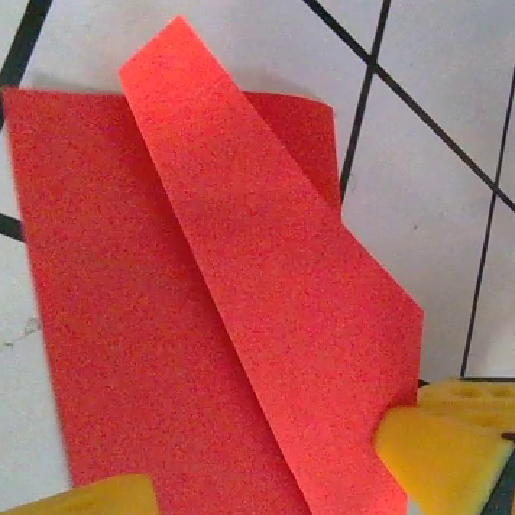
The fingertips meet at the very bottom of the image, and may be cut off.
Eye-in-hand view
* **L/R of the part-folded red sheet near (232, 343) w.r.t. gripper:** Left
